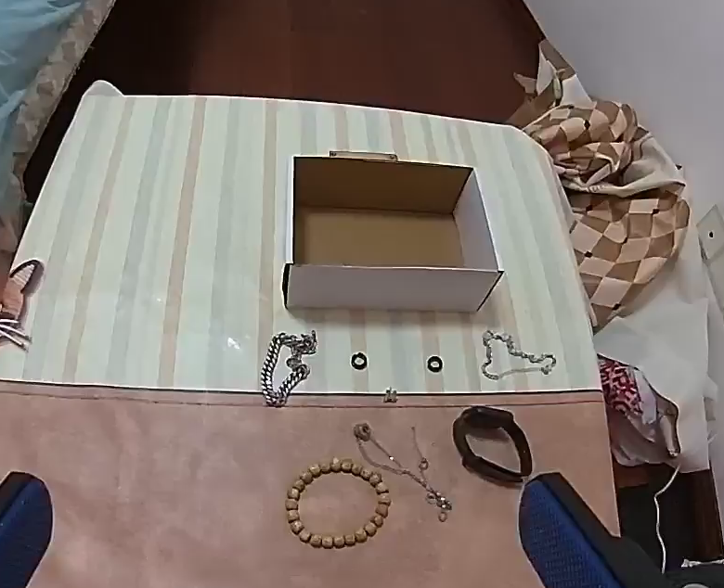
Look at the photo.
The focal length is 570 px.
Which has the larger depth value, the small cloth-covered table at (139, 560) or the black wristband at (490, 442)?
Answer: The black wristband.
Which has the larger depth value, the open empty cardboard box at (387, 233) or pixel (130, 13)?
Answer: Pixel (130, 13).
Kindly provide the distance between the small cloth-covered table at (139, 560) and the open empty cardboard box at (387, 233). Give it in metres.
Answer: 0.376m.
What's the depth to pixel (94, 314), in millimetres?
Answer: 471mm.
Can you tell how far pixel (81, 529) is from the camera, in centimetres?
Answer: 37.5cm.
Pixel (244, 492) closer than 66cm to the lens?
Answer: Yep.
